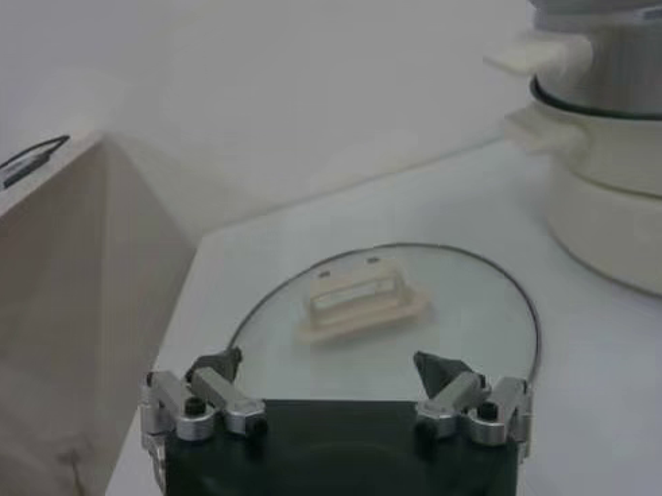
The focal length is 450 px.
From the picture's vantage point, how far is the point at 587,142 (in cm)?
32.1

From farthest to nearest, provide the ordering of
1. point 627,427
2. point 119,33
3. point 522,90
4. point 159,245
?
point 159,245 → point 522,90 → point 119,33 → point 627,427

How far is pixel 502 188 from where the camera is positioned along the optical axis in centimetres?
54.9

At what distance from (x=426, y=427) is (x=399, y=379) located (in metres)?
0.21

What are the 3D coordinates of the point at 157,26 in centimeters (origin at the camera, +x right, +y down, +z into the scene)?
(-22.4, -28.5, 55.8)

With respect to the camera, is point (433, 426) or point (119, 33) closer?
point (433, 426)

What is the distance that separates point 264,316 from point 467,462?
0.35 meters

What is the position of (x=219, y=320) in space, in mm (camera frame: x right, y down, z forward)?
(-125, 80, 489)

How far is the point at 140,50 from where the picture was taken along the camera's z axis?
57.1 cm

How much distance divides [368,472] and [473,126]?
0.61m

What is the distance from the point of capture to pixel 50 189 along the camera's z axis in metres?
0.65

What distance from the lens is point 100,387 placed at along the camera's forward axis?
2.824 feet

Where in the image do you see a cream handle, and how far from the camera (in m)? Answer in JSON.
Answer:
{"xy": [356, 297], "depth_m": 0.386}

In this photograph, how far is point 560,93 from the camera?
0.33 metres

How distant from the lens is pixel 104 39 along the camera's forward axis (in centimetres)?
56.2

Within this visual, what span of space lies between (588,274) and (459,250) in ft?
0.39

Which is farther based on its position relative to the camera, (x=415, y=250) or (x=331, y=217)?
(x=331, y=217)

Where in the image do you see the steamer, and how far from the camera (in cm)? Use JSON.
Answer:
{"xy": [646, 136], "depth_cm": 28.2}

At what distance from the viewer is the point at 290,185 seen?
678 millimetres
